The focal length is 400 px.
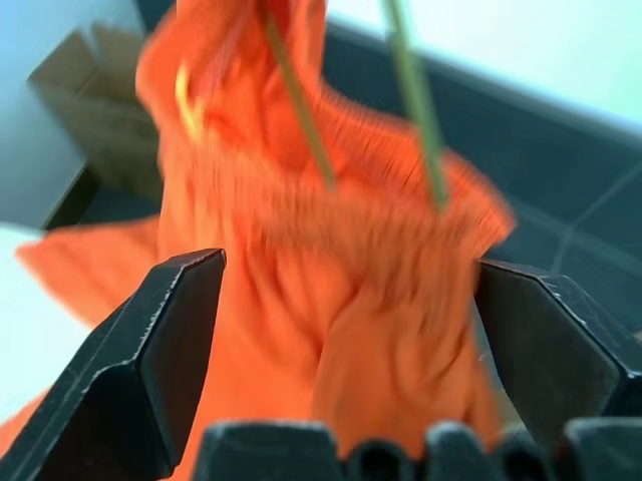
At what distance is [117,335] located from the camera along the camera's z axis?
62mm

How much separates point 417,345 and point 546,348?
0.104 feet

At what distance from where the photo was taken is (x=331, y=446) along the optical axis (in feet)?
0.173

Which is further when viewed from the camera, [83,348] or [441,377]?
[441,377]

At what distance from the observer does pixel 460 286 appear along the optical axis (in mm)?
94

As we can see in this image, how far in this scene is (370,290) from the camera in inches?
3.96

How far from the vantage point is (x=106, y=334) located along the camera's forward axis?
0.207ft

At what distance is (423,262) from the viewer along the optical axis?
96 millimetres

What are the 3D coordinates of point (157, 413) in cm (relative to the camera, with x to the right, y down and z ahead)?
(-2.5, 2.8, 6.3)

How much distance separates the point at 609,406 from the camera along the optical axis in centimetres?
5.9

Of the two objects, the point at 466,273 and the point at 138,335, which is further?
the point at 466,273

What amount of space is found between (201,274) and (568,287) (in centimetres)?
7.4

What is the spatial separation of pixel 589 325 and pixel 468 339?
33 millimetres

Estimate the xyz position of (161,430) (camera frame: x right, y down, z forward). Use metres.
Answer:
(-0.025, 0.031, 0.063)

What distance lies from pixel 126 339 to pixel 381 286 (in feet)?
0.198

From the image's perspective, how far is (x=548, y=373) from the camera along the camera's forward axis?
71 millimetres

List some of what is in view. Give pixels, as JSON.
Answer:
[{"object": "wire hanger", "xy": [415, 109]}]
